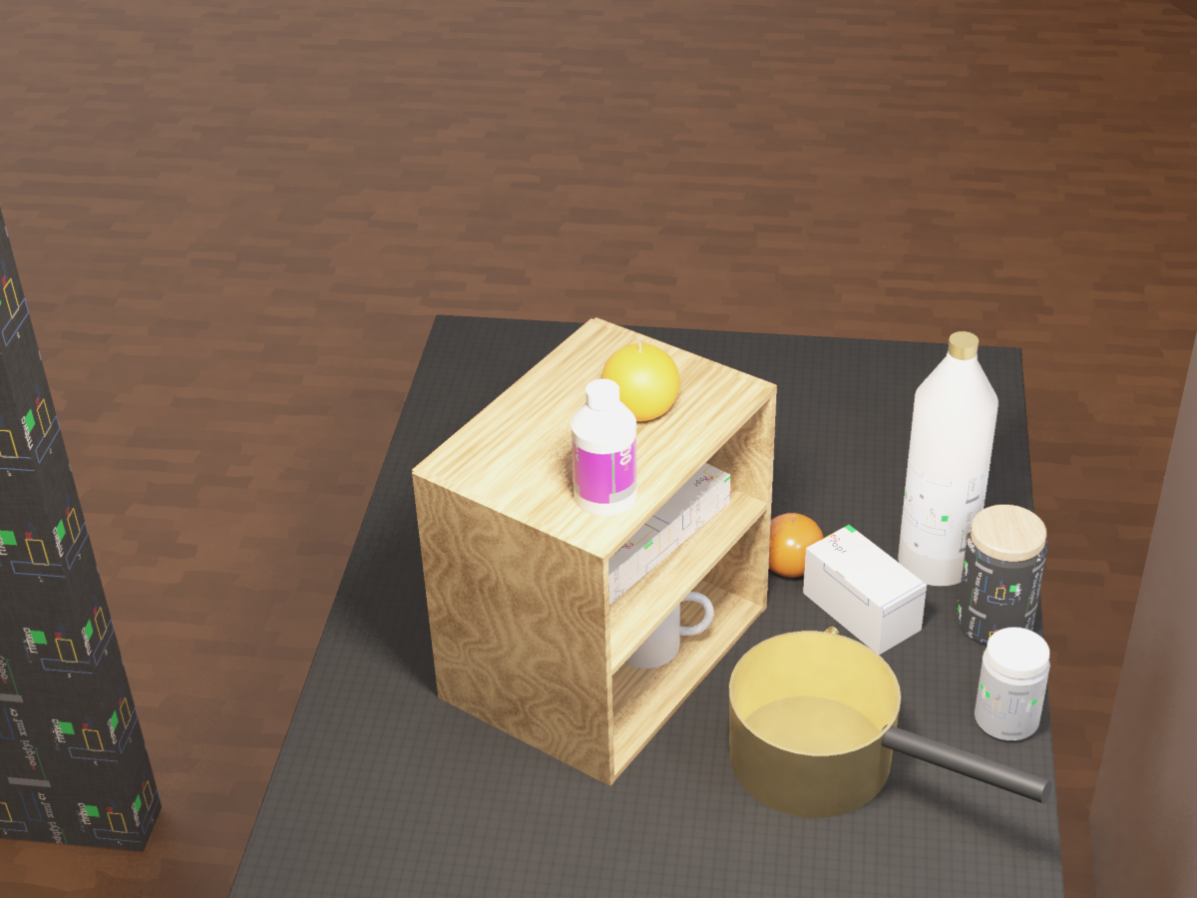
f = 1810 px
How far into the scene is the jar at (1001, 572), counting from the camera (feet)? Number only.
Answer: 6.3
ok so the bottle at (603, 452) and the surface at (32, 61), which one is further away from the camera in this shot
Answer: surface at (32, 61)
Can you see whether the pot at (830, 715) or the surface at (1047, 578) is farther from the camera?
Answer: surface at (1047, 578)
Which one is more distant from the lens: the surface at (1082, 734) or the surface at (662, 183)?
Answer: surface at (662, 183)
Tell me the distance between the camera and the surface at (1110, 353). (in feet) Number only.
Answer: 13.1
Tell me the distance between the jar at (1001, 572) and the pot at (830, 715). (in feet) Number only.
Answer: 0.8
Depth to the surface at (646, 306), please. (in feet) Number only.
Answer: 13.7
